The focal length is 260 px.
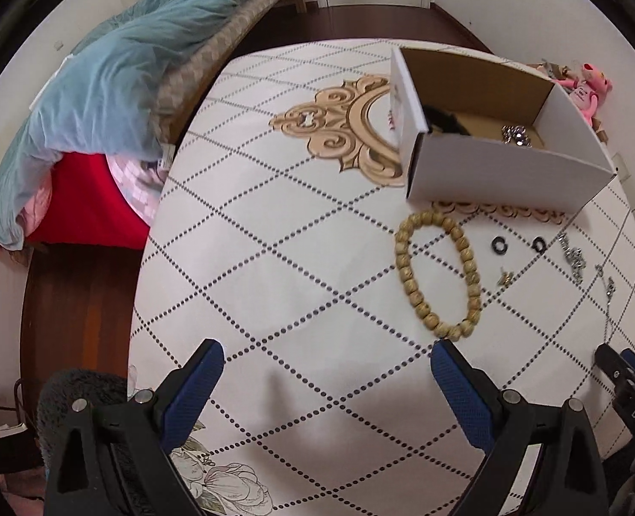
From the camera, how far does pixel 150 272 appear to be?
0.656 feet

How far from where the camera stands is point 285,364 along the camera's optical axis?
158 millimetres

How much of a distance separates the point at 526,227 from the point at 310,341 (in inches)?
7.51

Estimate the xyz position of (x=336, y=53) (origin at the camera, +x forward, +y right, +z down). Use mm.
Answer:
(283, 24, -285)

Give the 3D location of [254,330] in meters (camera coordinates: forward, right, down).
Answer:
(0.169, -0.043, 0.049)

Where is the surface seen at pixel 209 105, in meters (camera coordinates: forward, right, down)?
(0.276, -0.140, -0.196)

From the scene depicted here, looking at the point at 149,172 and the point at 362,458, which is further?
the point at 149,172

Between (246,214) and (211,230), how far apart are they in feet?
0.109

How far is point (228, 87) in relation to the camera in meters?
0.286

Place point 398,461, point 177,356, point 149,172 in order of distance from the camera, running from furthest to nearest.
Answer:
point 149,172 > point 177,356 > point 398,461

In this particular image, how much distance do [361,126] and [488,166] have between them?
0.419ft

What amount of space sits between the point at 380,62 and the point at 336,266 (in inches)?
11.00

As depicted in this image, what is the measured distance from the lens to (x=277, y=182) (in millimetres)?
210

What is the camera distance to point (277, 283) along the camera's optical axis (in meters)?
0.178

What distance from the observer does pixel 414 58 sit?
167 mm

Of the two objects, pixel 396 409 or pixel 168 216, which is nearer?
pixel 396 409

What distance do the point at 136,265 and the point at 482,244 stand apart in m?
0.972

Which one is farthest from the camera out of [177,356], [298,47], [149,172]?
[149,172]

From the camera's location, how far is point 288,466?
0.133 metres

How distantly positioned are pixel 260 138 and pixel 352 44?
233 mm

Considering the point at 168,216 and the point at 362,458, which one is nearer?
the point at 362,458

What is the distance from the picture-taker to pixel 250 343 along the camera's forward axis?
0.166m

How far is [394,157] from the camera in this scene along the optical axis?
201 mm
